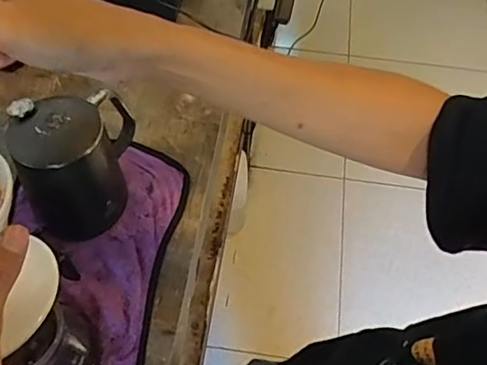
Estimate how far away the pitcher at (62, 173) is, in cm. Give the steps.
Edge pixels: (70, 96), (70, 240)
Actual size ≈ 14.9 cm
Apparent size = 240 - 96 = 144 px
Focal length ≈ 530 px
Distance from the camera = focal length * actual size / apparent size = 530 * 14.9 / 144 = 54.8 cm
